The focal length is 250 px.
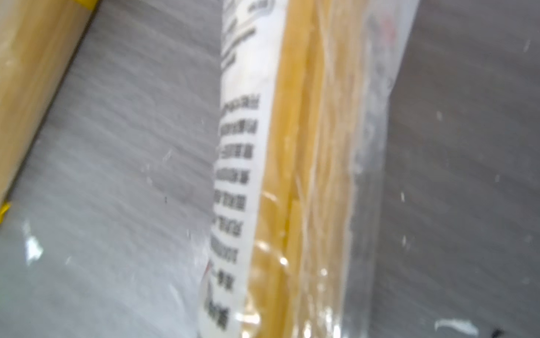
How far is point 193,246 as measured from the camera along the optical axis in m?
0.114

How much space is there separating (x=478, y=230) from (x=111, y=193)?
0.161m

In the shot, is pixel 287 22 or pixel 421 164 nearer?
pixel 287 22

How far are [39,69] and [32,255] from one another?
3.41 inches

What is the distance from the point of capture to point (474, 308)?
0.100 m

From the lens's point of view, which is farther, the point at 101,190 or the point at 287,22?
the point at 101,190

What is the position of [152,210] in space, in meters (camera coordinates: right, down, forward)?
(-0.055, 0.018, 0.116)

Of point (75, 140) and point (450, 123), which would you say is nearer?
point (450, 123)

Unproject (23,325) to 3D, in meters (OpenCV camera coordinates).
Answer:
(-0.128, 0.076, 0.126)

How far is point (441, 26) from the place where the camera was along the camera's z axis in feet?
0.329

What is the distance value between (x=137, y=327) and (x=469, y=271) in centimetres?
14.7

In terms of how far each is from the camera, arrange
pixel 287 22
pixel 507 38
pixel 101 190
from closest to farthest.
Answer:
pixel 287 22, pixel 507 38, pixel 101 190

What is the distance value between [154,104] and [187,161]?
3.0cm

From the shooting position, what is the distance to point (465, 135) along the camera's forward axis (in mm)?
100

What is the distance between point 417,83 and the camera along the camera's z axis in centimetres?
10.2

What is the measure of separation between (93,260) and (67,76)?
0.085 meters

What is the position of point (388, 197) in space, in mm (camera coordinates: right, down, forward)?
(49, 11, 104)

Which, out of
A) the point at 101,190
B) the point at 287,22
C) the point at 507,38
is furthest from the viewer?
the point at 101,190

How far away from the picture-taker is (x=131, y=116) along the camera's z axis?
0.117 meters

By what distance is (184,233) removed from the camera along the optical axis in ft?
0.375

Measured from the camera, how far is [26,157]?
0.125 meters

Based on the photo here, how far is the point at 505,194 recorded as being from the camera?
9.8 cm

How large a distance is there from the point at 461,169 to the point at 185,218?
11.8cm
